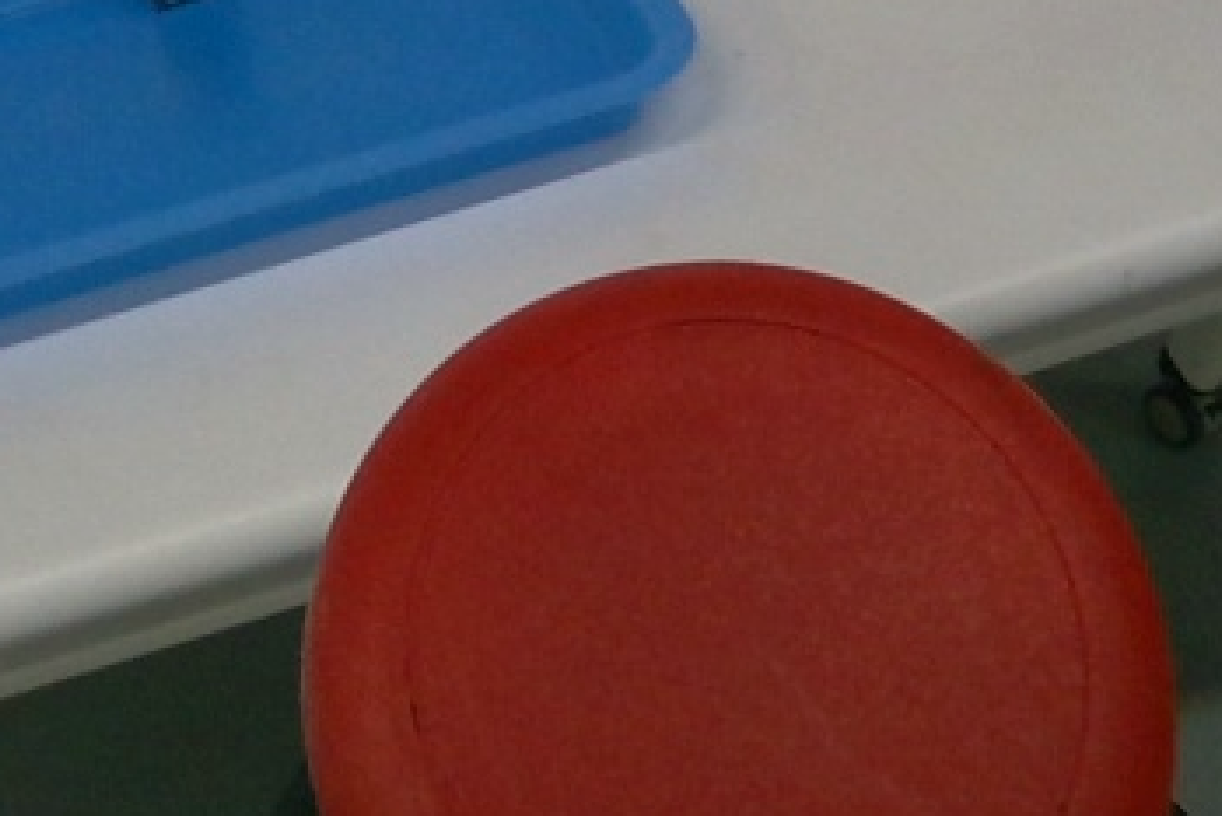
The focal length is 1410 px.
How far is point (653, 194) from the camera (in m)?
0.460
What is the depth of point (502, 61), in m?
0.530
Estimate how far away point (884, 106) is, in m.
0.476
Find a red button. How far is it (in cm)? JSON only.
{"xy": [744, 674], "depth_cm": 6.3}
